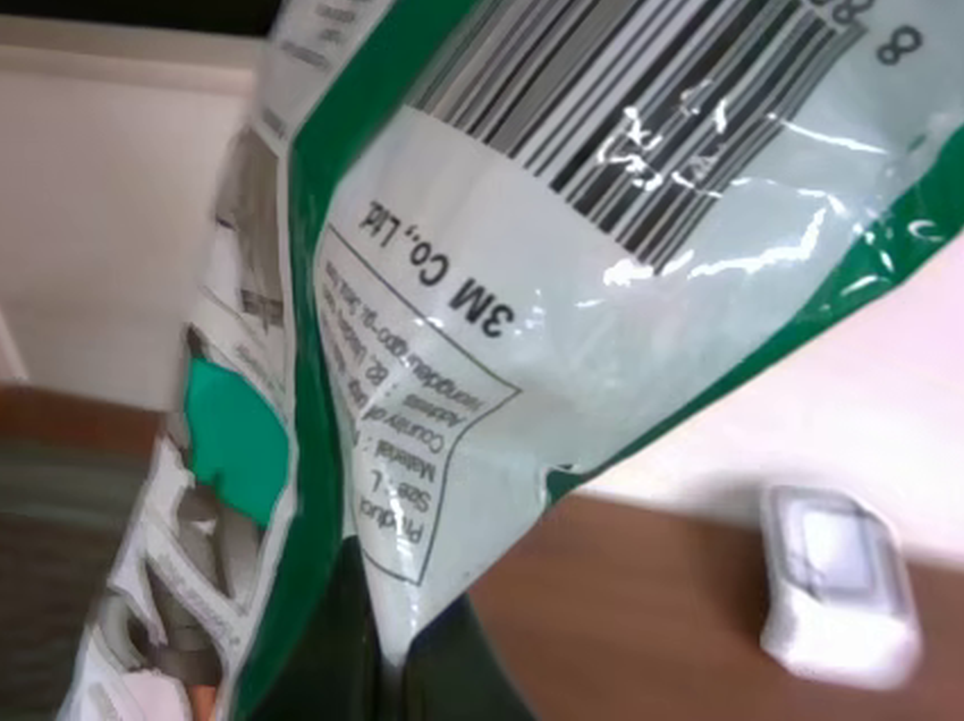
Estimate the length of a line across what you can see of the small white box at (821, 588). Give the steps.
True size ≈ 10.9 cm
Edge pixels: (772, 588), (908, 588)
Apparent size = 908 − 772 = 136 px
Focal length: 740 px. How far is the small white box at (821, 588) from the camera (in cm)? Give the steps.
Distance from the camera = focal length × true size / apparent size = 740 × 10.9 / 136 = 59.3 cm
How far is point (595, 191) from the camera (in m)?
0.08
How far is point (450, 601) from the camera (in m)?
0.08
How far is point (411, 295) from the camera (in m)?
0.08
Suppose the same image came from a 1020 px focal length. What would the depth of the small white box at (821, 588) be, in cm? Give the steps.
Distance from the camera = focal length × true size / apparent size = 1020 × 10.9 / 136 = 81.8 cm
